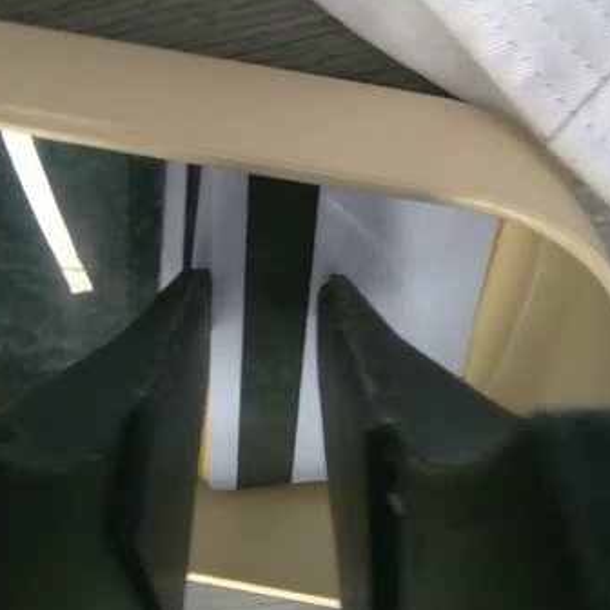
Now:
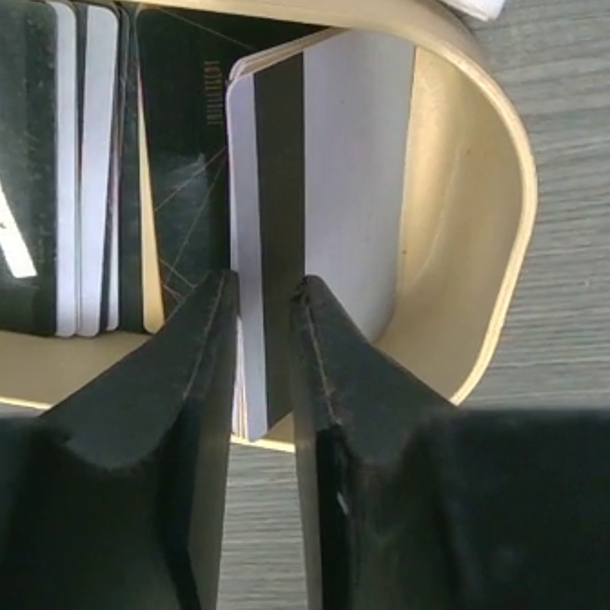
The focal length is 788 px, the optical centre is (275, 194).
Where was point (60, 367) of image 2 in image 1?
hidden
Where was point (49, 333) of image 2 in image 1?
hidden
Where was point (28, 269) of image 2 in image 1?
hidden
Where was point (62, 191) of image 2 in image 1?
hidden
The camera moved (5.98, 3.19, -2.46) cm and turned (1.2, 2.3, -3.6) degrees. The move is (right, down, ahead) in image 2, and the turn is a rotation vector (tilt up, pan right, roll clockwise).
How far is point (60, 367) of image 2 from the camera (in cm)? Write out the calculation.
In image 1: hidden, so can't triangulate
Estimated depth ≈ 18.1 cm
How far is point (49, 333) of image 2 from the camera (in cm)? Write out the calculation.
In image 1: hidden, so can't triangulate
Estimated depth ≈ 18.4 cm
